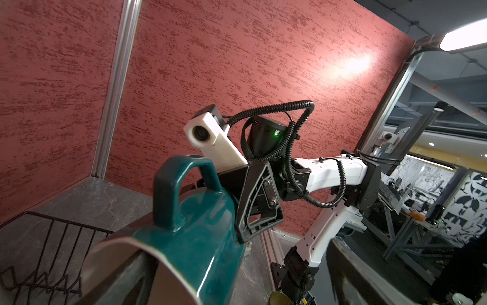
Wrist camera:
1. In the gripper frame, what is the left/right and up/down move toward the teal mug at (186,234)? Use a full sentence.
The move is 3.0 cm to the left and 0.6 cm up.
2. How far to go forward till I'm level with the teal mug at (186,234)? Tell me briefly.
0.6 cm more.
